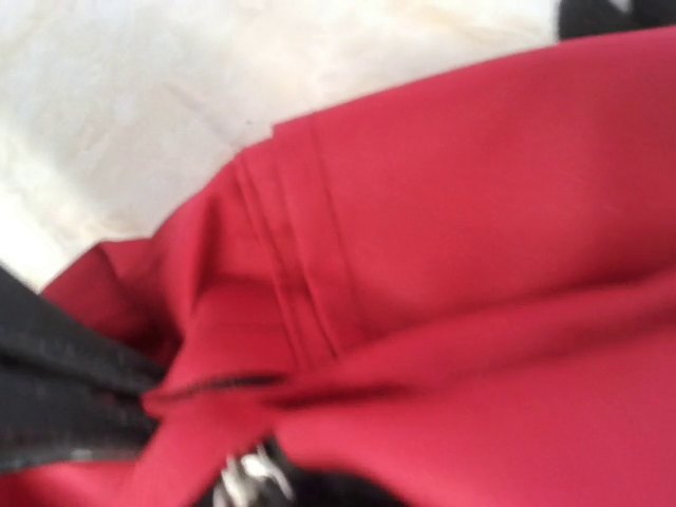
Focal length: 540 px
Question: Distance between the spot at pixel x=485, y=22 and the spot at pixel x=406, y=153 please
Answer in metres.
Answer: 0.100

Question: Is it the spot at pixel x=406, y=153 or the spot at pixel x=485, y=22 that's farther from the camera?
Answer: spot at pixel x=485, y=22

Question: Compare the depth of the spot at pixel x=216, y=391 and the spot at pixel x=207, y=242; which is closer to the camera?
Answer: spot at pixel x=216, y=391

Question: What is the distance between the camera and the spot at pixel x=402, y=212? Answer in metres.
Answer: 0.121

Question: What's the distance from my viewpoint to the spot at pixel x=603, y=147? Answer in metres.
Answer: 0.110

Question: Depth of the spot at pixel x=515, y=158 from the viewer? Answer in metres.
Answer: 0.115

